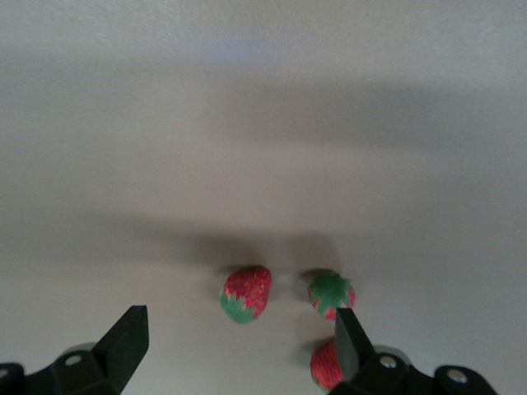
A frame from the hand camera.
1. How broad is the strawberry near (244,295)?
3.0 cm.
